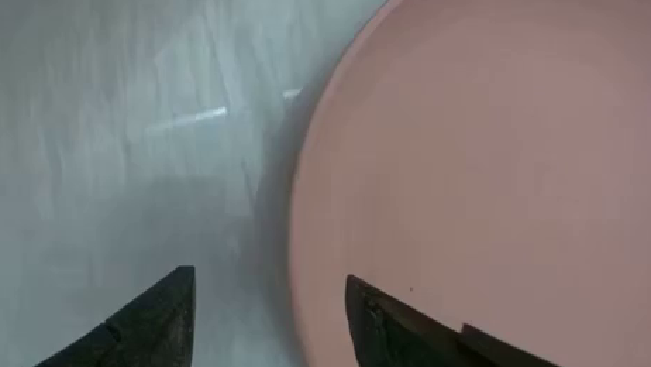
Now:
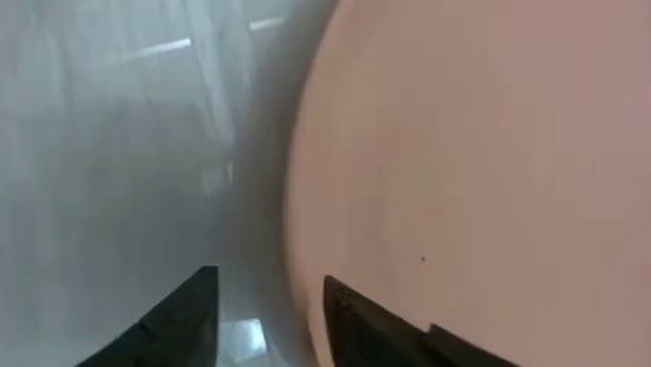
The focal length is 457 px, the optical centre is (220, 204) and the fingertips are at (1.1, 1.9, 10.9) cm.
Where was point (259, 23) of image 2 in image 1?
[286, 93]
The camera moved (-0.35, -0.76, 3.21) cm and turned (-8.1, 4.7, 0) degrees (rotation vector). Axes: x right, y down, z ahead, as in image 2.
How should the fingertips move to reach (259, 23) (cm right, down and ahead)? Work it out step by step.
In image 1: (286, 93)
Lens distortion: too large to triangulate
Depth ≈ 11.5 cm
Right of the camera = (x - centre x) · depth / focal length = (259 - 220) · 11.5 / 457 = 1.0 cm
Down from the camera = (y - centre y) · depth / focal length = (23 - 204) · 11.5 / 457 = -4.6 cm
Offset = (right, down, depth) - fingertips = (1.0, -4.6, 11.5) - (1.1, 1.9, 10.9) = (-0.1, -6.5, 0.6) cm
Between the fingers? no
